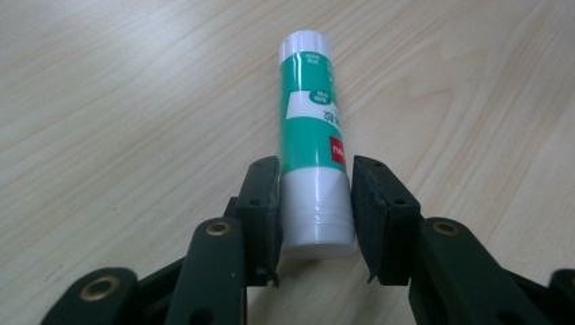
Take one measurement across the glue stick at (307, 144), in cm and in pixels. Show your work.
Actual size ~ 2.1 cm
Edges: (280, 146), (341, 143)
Size in pixels = sqrt((341 - 280)**2 + (146 - 143)**2) = 61 px
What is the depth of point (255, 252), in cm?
7.5
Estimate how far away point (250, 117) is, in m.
0.144
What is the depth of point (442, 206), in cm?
12.4
